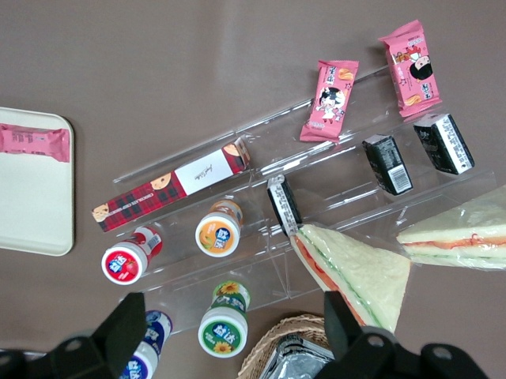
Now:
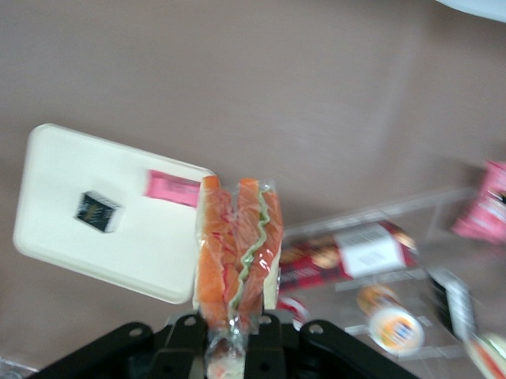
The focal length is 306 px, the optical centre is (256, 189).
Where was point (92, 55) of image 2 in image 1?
out of view
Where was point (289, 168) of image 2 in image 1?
[139, 101]
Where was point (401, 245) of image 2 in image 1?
[228, 155]
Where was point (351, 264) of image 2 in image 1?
[184, 181]
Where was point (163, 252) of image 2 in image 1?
[34, 207]
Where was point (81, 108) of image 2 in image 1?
out of view
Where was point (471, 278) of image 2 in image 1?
[333, 185]
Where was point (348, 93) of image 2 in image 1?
[181, 11]
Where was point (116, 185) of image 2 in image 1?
out of view
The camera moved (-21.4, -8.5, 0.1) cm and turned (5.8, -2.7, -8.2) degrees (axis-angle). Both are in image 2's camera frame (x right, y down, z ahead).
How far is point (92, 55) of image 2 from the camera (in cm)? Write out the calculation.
In image 1: out of view, so can't triangulate
Depth ≈ 56.5 cm
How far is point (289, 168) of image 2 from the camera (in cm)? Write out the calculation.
In image 1: (139, 101)
Lens distortion: small
Corrected for the turn = (139, 101) rotated by (-5.8, 2.7, 8.2) degrees = (169, 121)
Parallax in x = 169 - 289 = -120 px
Pixels from centre = 169 - 256 = -87 px
Depth = (focal length × move right - pixels from centre × move ahead) / parallax = (306 × (-21.4) - (-87) × 0.1) / (-120) = (-6548.4 - (-8.7)) / (-120) = -6539.7 / (-120) = 54.5 cm
